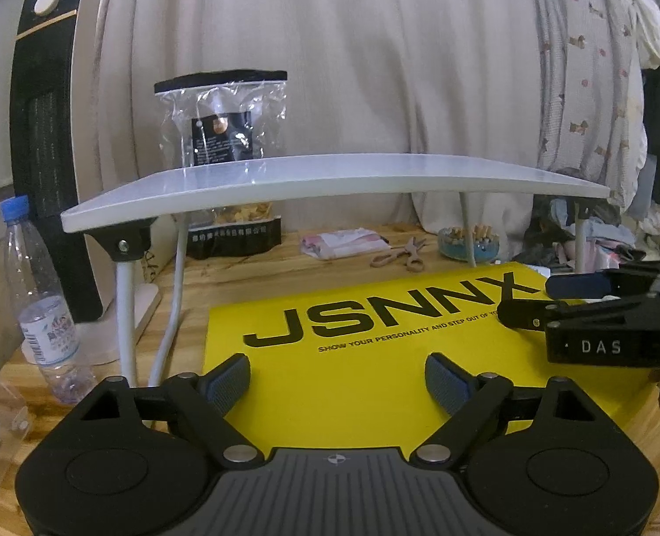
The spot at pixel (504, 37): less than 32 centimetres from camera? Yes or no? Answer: no
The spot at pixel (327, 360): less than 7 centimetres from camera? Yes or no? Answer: no
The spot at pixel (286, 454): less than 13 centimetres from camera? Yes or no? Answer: yes
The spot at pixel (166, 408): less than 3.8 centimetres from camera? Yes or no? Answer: no
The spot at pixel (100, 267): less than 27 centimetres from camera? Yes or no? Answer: no
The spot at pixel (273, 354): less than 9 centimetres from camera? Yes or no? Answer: no
